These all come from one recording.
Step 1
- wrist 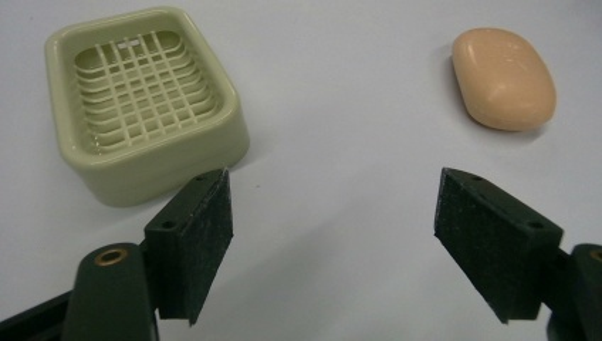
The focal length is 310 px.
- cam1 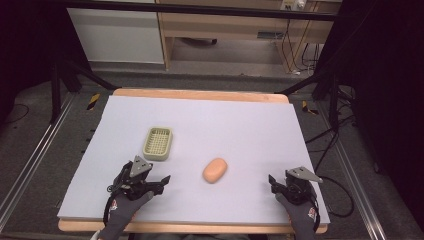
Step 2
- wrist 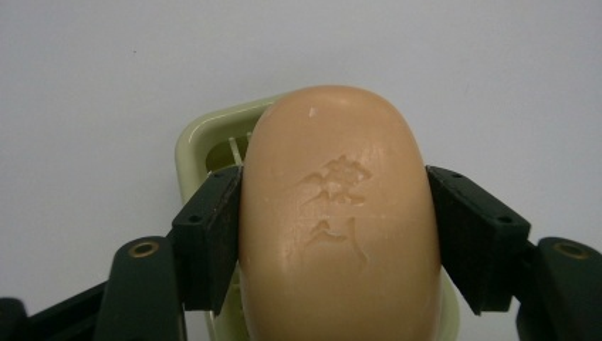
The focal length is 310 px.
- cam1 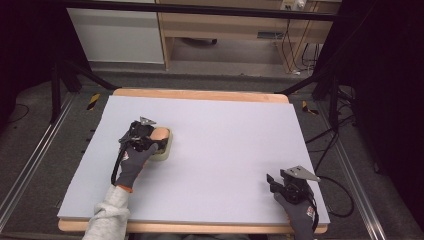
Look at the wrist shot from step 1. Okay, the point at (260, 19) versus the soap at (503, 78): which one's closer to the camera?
The soap at (503, 78), I think.

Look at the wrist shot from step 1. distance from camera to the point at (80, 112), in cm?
I'd estimate 15.8 centimeters.

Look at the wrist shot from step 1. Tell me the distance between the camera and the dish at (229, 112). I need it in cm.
The dish at (229, 112) sits about 15.2 centimeters away.

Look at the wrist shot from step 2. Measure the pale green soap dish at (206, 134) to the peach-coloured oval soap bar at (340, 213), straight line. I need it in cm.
The distance is about 8.7 centimeters.

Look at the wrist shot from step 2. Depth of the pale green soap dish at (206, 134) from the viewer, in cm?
The depth is 13.8 centimeters.

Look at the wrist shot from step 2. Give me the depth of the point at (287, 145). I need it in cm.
Its depth is about 8.2 centimeters.

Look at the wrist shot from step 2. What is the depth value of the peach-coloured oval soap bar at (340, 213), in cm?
It's roughly 7.3 centimeters from the lens.

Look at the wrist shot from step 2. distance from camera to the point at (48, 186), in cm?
Its depth is about 15.7 centimeters.

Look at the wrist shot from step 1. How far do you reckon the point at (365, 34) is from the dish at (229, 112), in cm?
15.5 centimeters

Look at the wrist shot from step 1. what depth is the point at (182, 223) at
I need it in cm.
6.8 centimeters, roughly.

